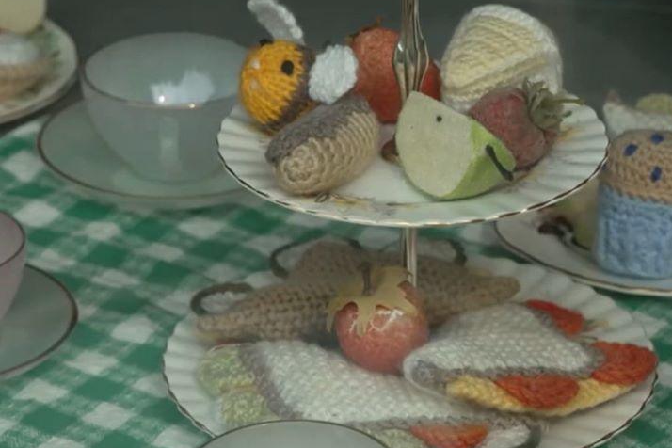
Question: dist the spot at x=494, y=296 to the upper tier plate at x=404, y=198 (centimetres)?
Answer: approx. 10 centimetres

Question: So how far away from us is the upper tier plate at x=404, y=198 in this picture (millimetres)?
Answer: approx. 981 millimetres

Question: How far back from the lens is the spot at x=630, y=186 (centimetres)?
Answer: approx. 111 centimetres

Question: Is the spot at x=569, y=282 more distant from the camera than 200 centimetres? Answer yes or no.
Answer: no

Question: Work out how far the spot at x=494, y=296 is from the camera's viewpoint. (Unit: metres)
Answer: approx. 1.07 metres

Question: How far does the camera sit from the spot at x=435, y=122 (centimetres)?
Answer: approx. 97 centimetres

